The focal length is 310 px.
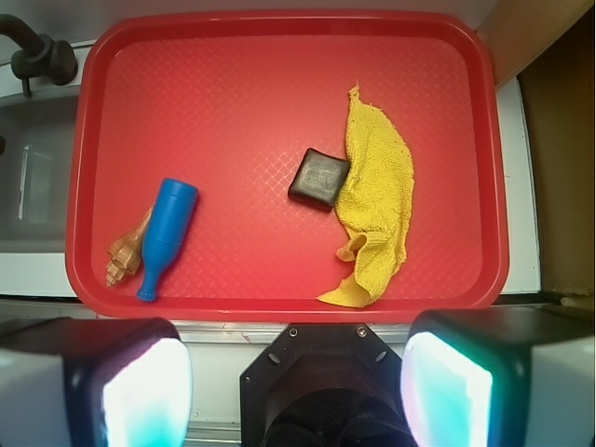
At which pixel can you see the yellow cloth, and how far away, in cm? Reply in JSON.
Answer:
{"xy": [377, 204], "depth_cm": 29.7}

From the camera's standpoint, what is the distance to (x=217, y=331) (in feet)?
0.973

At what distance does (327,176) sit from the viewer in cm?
29.1

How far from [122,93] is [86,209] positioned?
0.130 meters

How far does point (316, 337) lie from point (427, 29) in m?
0.338

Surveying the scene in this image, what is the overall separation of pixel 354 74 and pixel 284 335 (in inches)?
10.67

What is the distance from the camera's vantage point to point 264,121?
312 mm

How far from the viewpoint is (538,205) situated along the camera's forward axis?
0.317 metres

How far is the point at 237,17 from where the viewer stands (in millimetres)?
314

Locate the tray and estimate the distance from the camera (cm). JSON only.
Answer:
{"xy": [279, 308], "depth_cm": 28.6}

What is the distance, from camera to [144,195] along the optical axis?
31.0cm

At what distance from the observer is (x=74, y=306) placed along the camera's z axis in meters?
0.311

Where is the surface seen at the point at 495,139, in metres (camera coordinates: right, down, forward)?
(0.214, -0.089, 0.296)

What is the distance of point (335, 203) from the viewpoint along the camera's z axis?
0.296m

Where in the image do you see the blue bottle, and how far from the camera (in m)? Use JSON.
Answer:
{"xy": [166, 234], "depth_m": 0.277}

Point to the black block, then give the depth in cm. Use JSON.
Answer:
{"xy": [319, 176], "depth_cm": 29.1}

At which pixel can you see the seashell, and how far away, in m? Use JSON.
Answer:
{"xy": [128, 252], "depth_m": 0.287}

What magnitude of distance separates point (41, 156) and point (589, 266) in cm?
58.1

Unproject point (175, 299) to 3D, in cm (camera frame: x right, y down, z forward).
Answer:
(-10.5, 7.0, 29.7)
